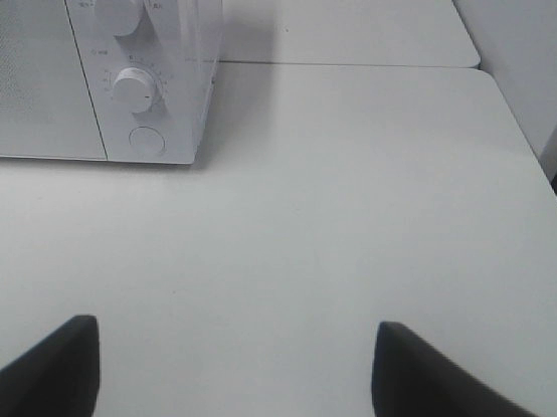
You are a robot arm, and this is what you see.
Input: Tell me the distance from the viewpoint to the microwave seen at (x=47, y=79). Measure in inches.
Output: The microwave seen at (x=47, y=79) sits about 18.4 in away.
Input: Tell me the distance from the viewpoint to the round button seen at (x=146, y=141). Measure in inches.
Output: The round button seen at (x=146, y=141) sits about 19.9 in away.
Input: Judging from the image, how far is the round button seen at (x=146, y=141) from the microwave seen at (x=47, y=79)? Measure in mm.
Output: Around 104 mm.
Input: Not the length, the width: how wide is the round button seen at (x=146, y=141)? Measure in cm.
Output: Around 3.5 cm across.
